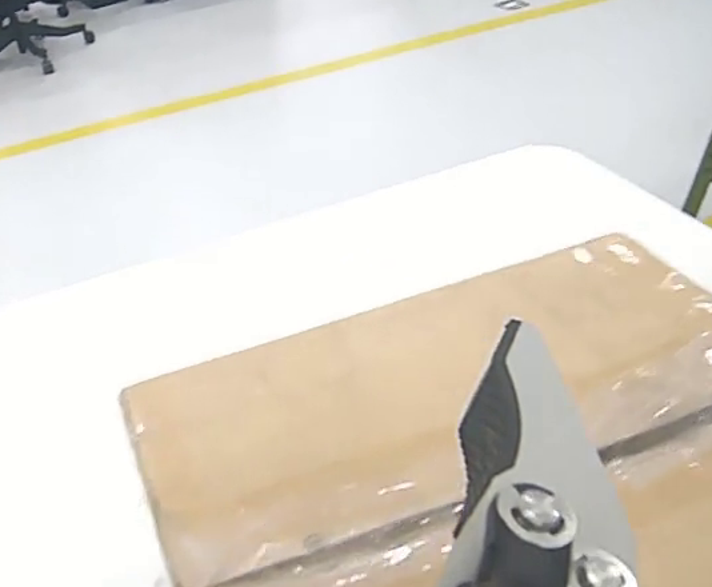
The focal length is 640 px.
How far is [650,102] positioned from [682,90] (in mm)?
160

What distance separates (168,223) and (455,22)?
1.86m

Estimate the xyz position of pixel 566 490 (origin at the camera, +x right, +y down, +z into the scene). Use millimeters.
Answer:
(29, 28, 100)

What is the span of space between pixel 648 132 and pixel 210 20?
2.06m

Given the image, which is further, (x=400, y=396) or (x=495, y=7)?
(x=495, y=7)

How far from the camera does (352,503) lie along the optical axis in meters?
0.28

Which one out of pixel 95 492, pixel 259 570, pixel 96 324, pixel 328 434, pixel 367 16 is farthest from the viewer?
pixel 367 16

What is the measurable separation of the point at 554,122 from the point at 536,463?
2353mm

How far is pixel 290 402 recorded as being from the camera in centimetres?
31.6

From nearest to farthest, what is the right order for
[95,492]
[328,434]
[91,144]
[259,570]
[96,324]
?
[259,570] < [328,434] < [95,492] < [96,324] < [91,144]

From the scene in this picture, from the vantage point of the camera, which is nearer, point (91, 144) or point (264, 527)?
point (264, 527)

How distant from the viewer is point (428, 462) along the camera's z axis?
0.29m

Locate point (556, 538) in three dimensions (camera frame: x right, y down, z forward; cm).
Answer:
(2.5, 3.1, 8.9)

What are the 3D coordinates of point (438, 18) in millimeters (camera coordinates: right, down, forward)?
(369, -1263, 3105)

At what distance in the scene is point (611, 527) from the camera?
0.10 meters

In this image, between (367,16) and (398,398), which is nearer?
(398,398)

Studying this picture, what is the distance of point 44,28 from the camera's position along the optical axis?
9.259 ft

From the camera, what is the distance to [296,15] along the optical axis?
3.19 meters

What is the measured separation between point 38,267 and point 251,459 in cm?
156.6

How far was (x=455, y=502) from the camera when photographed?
27.9 centimetres

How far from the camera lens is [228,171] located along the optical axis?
2.04 metres

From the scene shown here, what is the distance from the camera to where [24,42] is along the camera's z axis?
2.71 meters

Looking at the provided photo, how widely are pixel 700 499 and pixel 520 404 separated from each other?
0.22 m
